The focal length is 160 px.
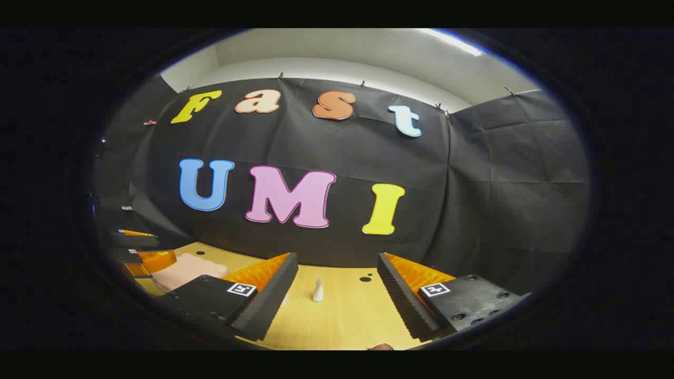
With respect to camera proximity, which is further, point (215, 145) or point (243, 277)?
point (215, 145)

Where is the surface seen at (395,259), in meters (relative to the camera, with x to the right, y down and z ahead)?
(0.051, 0.057, 0.125)

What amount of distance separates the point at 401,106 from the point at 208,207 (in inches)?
46.30

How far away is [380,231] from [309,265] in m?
0.403

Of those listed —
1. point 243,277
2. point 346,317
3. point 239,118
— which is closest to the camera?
point 243,277

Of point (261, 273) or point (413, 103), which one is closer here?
point (261, 273)

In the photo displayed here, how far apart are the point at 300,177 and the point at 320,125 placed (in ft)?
0.890

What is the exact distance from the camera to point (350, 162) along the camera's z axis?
25.31 inches

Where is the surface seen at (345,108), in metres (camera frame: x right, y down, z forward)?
(0.038, -0.486, 0.605)

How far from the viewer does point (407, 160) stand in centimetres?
66.5

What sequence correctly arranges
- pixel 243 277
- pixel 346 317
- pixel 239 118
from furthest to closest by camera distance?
pixel 239 118 → pixel 346 317 → pixel 243 277

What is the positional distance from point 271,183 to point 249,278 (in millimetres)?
596

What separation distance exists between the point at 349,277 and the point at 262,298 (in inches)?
28.30

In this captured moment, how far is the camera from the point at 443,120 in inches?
25.49

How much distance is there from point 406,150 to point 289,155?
1.722ft

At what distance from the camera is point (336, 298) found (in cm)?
52.4

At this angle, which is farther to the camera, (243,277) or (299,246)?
(299,246)

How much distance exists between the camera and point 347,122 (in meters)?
0.612

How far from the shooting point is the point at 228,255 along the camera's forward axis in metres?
0.678

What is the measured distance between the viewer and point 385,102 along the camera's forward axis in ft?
2.006

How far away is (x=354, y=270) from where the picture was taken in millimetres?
747

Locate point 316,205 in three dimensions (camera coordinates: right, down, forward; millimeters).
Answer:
(-85, 13, 655)

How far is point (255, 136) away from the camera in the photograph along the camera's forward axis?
1.925 ft
